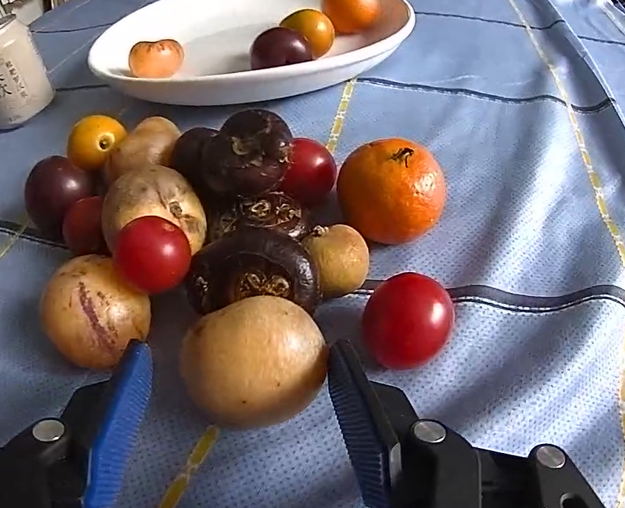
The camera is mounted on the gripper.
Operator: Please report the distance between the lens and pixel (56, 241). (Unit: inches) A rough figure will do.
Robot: 8in
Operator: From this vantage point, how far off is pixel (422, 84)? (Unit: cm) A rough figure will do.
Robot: 27cm
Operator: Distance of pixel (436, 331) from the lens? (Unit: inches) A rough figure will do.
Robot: 5in
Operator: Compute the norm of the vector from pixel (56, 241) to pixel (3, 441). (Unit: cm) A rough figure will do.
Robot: 11cm
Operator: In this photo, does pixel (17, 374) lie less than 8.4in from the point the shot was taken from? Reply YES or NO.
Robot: YES
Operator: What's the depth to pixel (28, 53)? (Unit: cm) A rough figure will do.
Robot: 26cm
